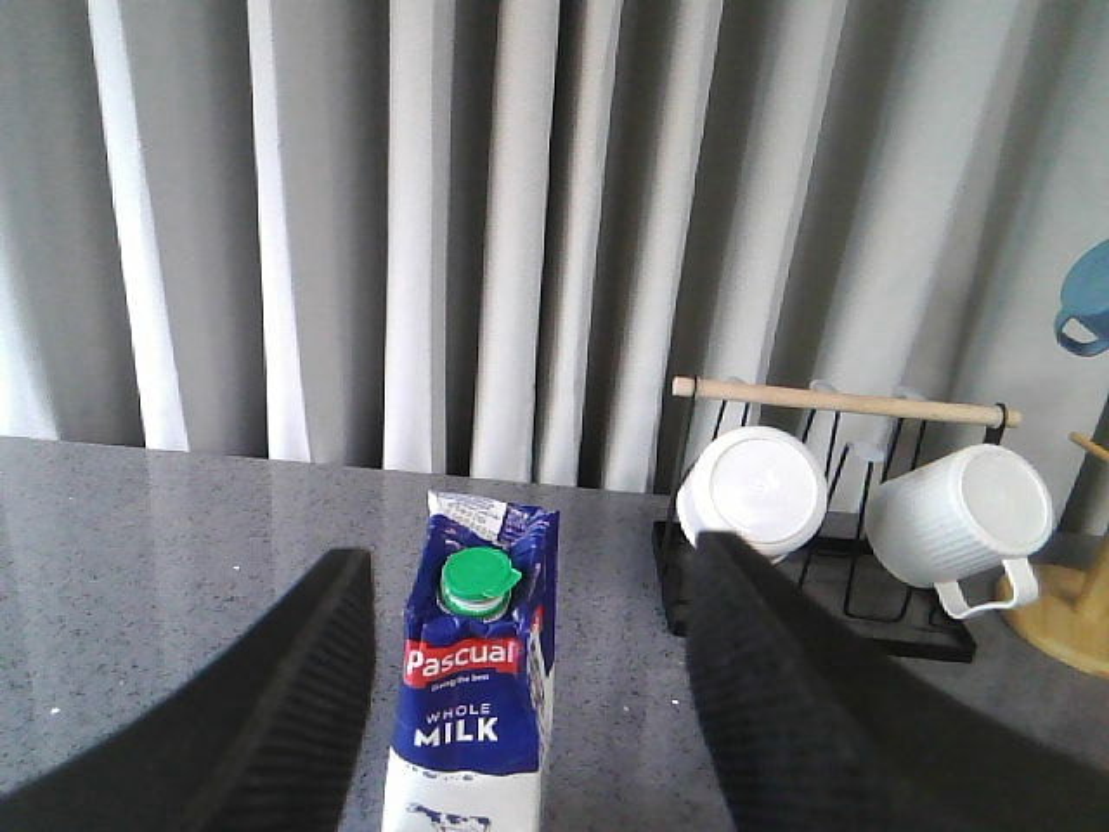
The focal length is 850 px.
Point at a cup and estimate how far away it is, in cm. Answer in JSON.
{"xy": [967, 512], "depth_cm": 54.7}
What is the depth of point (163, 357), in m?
0.75
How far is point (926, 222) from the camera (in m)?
0.67
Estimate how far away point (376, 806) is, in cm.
47.5
